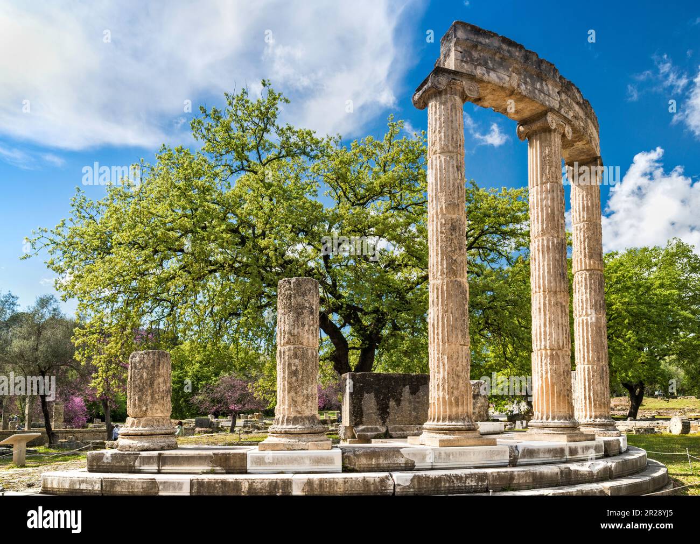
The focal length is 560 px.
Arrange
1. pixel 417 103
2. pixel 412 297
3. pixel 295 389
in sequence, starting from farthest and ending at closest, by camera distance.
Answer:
pixel 412 297 → pixel 417 103 → pixel 295 389

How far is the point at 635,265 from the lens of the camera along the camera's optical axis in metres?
37.9

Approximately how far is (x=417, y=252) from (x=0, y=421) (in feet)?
107

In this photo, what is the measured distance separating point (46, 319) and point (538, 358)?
85.1 feet

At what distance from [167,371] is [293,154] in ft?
46.4

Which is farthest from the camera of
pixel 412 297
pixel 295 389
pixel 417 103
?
pixel 412 297

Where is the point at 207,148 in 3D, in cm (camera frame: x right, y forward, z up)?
(-566, 2217, 490)

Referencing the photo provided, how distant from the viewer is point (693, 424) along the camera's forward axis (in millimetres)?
30000

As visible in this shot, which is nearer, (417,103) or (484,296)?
(417,103)

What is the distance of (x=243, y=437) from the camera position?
2952cm

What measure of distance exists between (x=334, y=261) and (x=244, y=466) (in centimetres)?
1206

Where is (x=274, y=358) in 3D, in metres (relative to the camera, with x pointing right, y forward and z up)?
(-2.93, 21.64, -3.36)

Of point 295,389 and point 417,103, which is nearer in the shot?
point 295,389

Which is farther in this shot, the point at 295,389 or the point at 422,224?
the point at 422,224

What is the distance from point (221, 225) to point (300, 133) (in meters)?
6.05

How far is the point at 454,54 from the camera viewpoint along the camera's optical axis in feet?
38.7

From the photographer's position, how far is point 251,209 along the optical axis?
19.5m

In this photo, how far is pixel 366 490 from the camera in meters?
8.27

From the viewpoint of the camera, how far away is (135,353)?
408 inches

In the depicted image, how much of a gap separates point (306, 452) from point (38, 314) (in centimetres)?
2643

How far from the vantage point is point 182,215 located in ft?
62.6

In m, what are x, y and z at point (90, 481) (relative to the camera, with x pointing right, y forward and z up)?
(-4.00, 8.60, -3.23)
